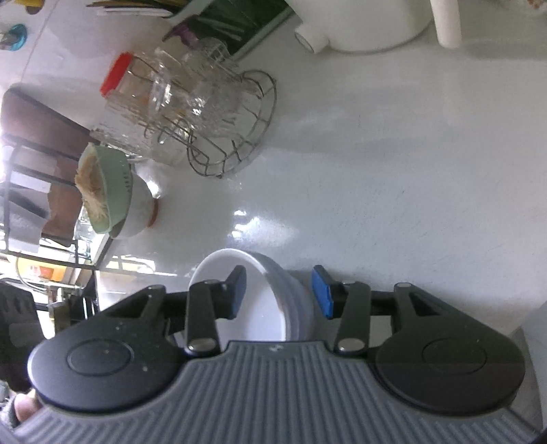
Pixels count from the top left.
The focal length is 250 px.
From the lens, the point at <461, 212> is about 15.3 cm away.
In this image, the depth of the point at <379, 185> is roughly 19.9 cm.
Along the camera's viewing axis, the point at <163, 116> is 21.2 cm out.
From the lens, the point at <267, 83> is about 30.7 cm away.
Between the point at <144, 250> and the point at <309, 21>, the one closer to the camera is the point at <309, 21>.
The camera sees the point at <355, 156> at a depth of 21.7 cm.
